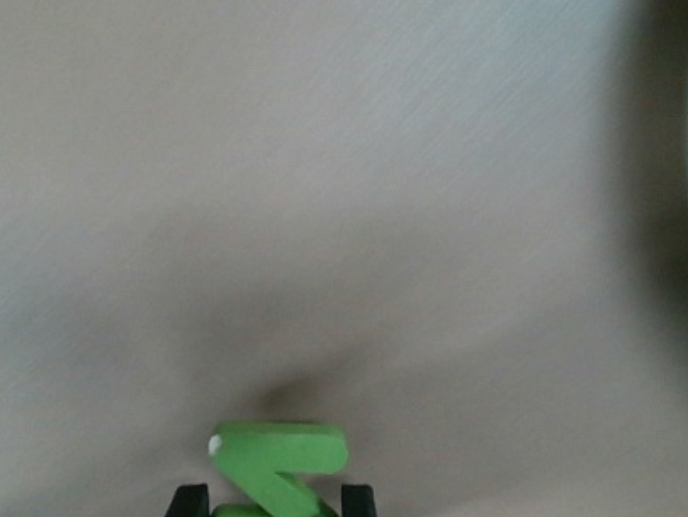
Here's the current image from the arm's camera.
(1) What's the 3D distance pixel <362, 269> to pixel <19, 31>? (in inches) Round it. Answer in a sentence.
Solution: The real-world distance between pixel <362, 269> and pixel <19, 31> is approximately 4 in.
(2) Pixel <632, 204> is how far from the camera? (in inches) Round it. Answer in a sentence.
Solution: As far as I can tell, pixel <632, 204> is 6 in from the camera.
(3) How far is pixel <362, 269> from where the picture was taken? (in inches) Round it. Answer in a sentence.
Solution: From the lens, pixel <362, 269> is about 6 in away.
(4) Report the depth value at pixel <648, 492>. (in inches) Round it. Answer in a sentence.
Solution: Pixel <648, 492> sits 7 in from the camera.
